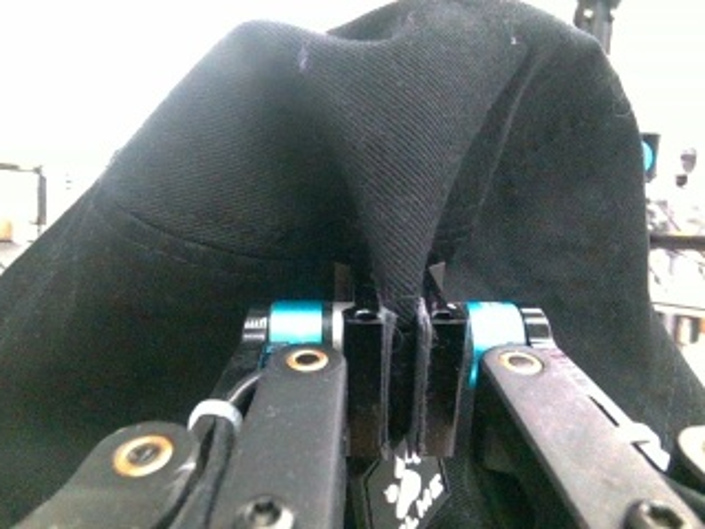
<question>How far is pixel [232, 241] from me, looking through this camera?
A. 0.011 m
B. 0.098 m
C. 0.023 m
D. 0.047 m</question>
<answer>B</answer>
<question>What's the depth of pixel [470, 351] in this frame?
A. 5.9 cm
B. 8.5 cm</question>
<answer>B</answer>
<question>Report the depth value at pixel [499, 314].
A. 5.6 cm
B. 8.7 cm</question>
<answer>B</answer>
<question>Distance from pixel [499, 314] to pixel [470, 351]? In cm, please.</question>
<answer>0.9 cm.</answer>
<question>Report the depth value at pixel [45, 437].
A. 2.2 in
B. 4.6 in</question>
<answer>B</answer>
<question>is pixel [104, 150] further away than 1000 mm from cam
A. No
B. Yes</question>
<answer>B</answer>
